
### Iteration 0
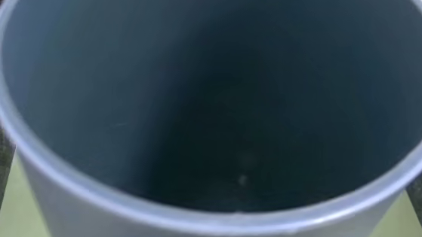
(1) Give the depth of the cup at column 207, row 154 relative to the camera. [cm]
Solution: Roughly 14.6 centimetres.
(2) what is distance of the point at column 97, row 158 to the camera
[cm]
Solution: Roughly 12.4 centimetres.

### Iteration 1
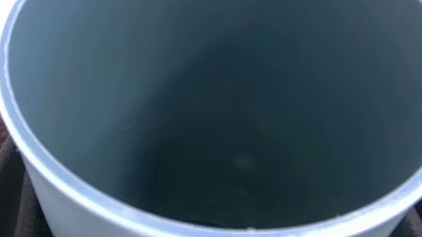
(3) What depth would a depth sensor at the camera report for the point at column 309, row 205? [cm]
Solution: Roughly 13.2 centimetres.
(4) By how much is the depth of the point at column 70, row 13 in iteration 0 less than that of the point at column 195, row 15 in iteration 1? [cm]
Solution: 2.3 centimetres.
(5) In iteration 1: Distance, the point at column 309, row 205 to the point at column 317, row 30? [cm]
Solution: Roughly 4.9 centimetres.
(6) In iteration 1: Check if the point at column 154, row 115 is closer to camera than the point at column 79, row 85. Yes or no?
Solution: No.
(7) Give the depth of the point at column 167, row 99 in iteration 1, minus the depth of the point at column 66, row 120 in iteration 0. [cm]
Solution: 2.8 centimetres.
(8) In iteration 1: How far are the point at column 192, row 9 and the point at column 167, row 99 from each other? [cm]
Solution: Roughly 2.8 centimetres.
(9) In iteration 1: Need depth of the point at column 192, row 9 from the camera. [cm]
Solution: Roughly 11.3 centimetres.
